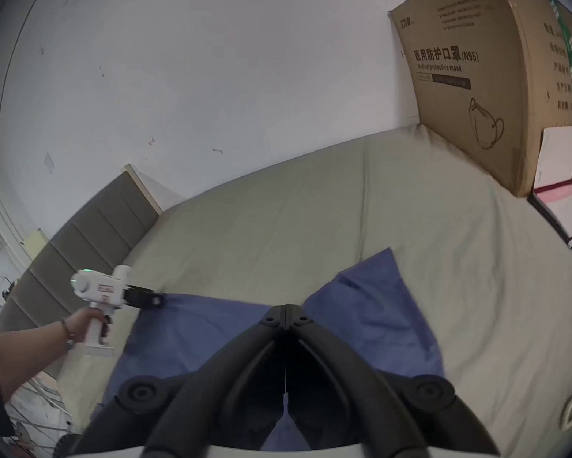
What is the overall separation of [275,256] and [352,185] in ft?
0.920

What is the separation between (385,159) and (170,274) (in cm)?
73.9

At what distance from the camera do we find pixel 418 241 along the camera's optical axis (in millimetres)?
318

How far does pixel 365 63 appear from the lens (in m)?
0.602

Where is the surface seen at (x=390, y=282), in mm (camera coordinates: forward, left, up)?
(282, -158, -82)

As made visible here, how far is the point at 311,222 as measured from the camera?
47.7 centimetres

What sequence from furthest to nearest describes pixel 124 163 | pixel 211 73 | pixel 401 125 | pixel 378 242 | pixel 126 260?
pixel 124 163, pixel 126 260, pixel 401 125, pixel 211 73, pixel 378 242

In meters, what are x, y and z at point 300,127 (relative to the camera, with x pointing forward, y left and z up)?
(0.812, -0.064, 0.430)

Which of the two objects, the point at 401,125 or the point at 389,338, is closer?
the point at 389,338

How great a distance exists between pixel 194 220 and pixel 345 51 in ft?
2.984

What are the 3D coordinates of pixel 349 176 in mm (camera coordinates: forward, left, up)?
(572, -186, 151)

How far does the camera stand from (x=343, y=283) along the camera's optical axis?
0.314 meters

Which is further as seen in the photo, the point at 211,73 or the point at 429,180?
the point at 211,73

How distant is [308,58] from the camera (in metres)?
0.619

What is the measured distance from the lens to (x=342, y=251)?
37.6 cm

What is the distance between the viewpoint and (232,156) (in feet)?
3.050

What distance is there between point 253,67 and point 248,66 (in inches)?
0.93

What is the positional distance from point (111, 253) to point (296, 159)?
1009mm

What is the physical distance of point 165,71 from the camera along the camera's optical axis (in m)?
0.660

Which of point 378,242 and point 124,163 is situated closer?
point 378,242

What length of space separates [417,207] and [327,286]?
254 millimetres

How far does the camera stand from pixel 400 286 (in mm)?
273

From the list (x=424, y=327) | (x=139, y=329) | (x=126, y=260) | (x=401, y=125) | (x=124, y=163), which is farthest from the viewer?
(x=124, y=163)
